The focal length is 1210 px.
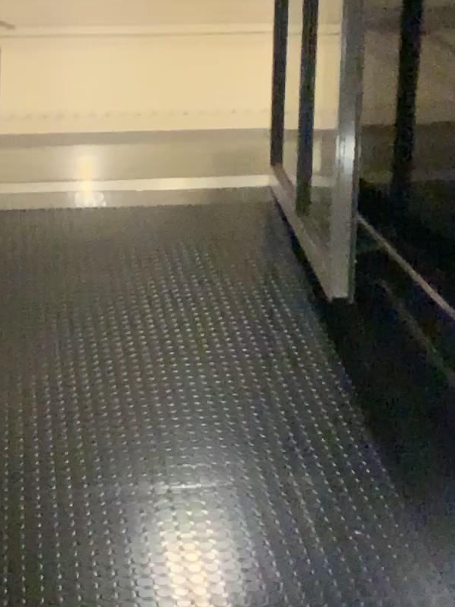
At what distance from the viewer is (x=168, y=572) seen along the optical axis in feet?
8.07

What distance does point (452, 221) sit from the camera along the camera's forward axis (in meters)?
3.70

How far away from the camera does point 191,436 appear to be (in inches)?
116

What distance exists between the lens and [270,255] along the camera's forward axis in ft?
13.0

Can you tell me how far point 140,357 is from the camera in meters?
3.30

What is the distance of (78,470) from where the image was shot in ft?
9.11

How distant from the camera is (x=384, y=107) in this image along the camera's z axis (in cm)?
394

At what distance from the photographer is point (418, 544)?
2579mm

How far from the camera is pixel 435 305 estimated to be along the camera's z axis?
3.38m
